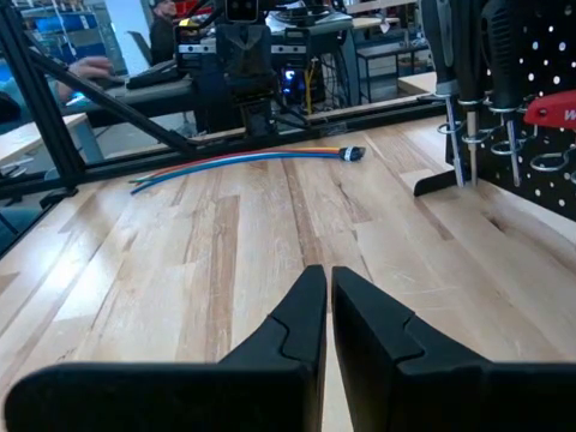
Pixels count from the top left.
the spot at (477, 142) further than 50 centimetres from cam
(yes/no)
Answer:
No
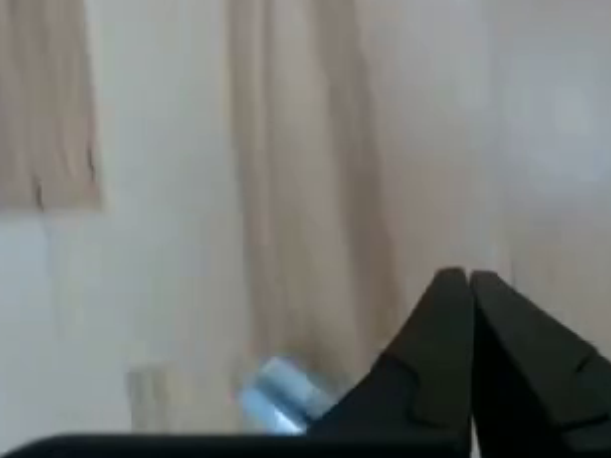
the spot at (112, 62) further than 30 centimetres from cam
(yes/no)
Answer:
No
